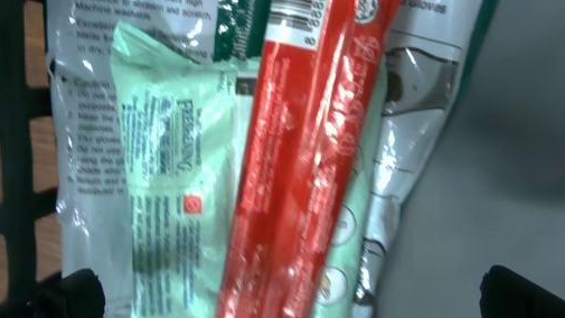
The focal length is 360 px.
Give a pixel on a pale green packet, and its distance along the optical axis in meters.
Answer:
(176, 181), 0.102 meters

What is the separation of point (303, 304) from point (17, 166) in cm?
9.8

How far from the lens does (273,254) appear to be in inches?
3.78

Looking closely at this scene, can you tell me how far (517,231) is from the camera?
0.120 m

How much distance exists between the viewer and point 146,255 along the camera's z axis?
10.6 centimetres

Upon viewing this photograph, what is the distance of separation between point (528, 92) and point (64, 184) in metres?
0.150

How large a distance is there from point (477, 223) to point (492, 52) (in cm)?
5.6

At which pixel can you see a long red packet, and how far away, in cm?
[314,149], 8.9 cm

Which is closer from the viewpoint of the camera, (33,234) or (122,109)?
(122,109)

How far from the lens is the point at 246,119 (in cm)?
9.7

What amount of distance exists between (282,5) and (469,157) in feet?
0.258

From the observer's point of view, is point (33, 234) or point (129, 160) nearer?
point (129, 160)

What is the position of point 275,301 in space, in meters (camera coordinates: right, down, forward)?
(-0.002, 0.039, 0.098)

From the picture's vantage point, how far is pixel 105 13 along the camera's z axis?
0.109 metres

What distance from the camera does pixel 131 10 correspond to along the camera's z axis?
0.109 m

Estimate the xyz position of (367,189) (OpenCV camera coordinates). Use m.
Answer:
(0.024, 0.009, 0.102)

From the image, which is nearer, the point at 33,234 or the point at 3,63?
the point at 3,63

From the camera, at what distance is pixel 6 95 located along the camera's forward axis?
0.107 m

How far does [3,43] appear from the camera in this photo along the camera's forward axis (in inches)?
4.08
